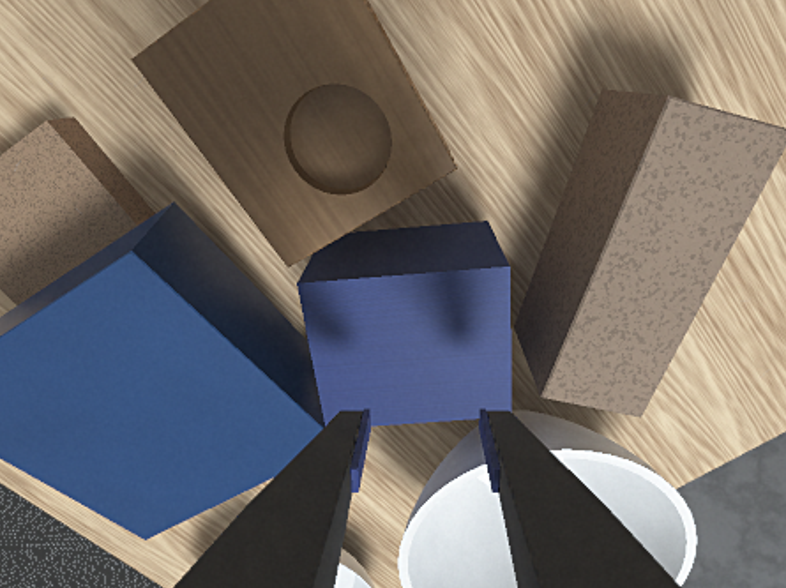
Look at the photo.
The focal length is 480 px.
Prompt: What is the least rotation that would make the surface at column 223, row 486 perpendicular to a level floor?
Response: 80 deg

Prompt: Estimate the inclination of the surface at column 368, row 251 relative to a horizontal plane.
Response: 90 deg

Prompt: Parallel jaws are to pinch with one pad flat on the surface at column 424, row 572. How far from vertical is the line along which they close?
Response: 71 deg

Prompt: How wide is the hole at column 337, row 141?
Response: 0.03 m

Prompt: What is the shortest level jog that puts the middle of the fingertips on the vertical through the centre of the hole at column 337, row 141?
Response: 0.09 m

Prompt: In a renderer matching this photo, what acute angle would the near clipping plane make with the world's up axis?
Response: 65 deg

